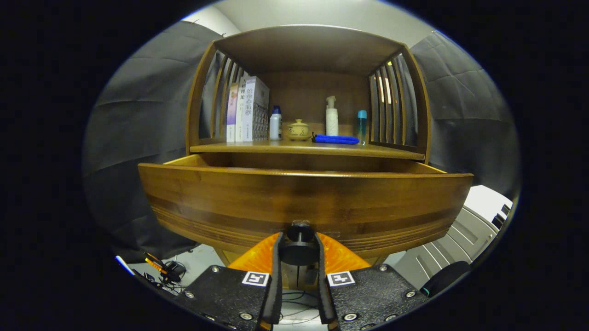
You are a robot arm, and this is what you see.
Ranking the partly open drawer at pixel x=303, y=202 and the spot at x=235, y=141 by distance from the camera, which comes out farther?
the spot at x=235, y=141
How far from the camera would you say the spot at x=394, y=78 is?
31.0 centimeters
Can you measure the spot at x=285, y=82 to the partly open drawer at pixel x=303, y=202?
61.4 centimeters
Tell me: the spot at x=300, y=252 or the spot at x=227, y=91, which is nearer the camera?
the spot at x=300, y=252
